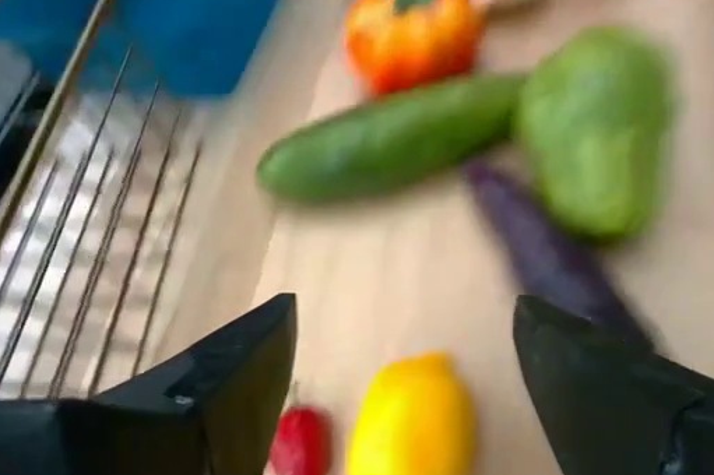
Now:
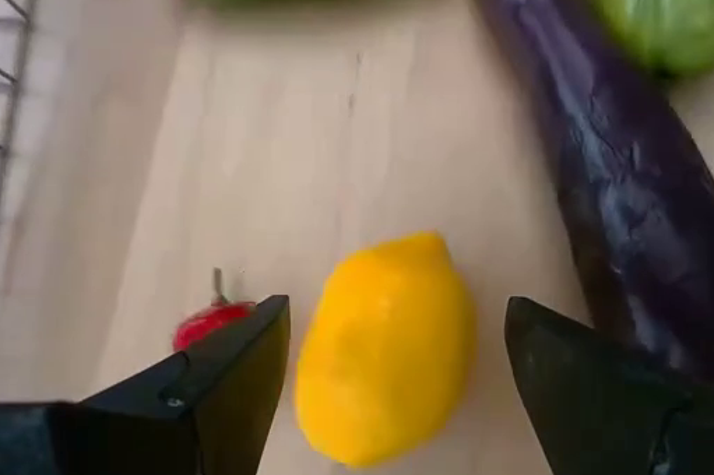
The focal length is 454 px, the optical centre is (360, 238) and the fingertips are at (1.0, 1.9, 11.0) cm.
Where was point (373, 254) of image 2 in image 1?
[402, 365]
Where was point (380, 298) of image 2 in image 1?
[406, 395]
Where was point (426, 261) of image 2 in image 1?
[439, 370]
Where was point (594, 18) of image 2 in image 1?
[540, 205]
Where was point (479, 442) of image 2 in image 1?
out of view
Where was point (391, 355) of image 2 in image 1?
[416, 438]
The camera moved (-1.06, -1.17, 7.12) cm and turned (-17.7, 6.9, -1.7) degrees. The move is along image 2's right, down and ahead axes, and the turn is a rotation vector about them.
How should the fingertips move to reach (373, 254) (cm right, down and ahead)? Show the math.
Match in image 1: (402, 365)
Lens distortion: small
Corrected for the turn = (402, 365) rotated by (17.7, -6.9, 1.7) degrees = (345, 222)
Shift in y = 222 - 254 = -32 px
Pixels from centre = 222 - 238 = -16 px
Depth = (focal length × move down - pixels from centre × move ahead) / shift = (454 × (-1.17) - (-16) × 7.12) / (-32) = (-531.18 - (-113.92)) / (-32) = -417.26 / (-32) = 13.0 cm
Right of the camera = (x - centre x) × depth / focal length = (373 - 360) × 13.0 / 454 = 0.4 cm
Down from the camera = (y - centre y) × depth / focal length = (254 - 238) × 13.0 / 454 = 0.5 cm
From the fingertips = (right, down, depth) - fingertips = (0.4, 0.5, 13.0) - (1.0, 1.9, 11.0) = (-0.6, -1.4, 2.0) cm
Between the fingers? no
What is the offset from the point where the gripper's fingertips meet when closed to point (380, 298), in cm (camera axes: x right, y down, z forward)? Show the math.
Match in image 1: (406, 395)
Lens distortion: small
Corrected for the turn = (406, 395) rotated by (17.7, -6.9, 1.7) degrees = (347, 249)
Shift in y = 249 - 298 = -49 px
Pixels from centre = 249 - 238 = 11 px
Depth = (focal length × move down - pixels from centre × move ahead) / shift = (454 × (-1.17) - 11 × 7.12) / (-49) = (-531.18 - 78.32) / (-49) = -609.5 / (-49) = 12.4 cm
Right of the camera = (x - centre x) × depth / focal length = (380 - 360) × 12.4 / 454 = 0.5 cm
Down from the camera = (y - centre y) × depth / focal length = (298 - 238) × 12.4 / 454 = 1.6 cm
From the fingertips = (right, down, depth) - fingertips = (0.5, 1.6, 12.4) - (1.0, 1.9, 11.0) = (-0.5, -0.3, 1.4) cm
Between the fingers? maybe
